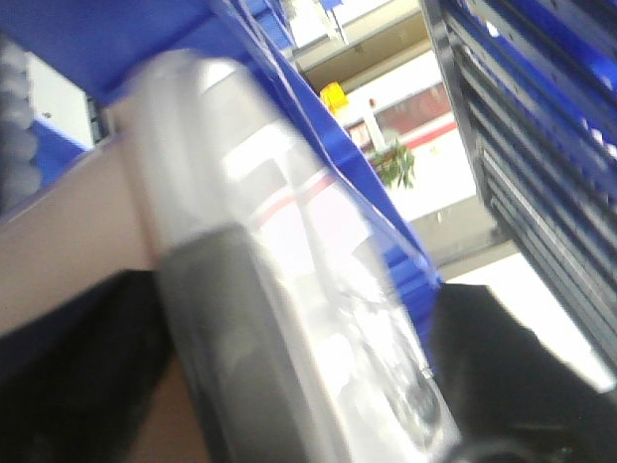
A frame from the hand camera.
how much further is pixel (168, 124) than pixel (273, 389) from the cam By about 0.029 m.
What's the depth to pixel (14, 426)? I'd estimate 0.068 m.
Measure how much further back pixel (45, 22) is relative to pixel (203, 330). 0.289 m farther.
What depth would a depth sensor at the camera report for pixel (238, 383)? It's 0.095 m away.
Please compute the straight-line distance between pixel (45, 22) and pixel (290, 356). It comes to 0.409 m.
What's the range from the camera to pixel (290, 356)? 0.099 m from the camera.
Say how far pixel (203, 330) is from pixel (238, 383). They're about 0.013 m apart.
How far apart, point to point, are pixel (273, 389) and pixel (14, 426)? About 0.043 m apart.
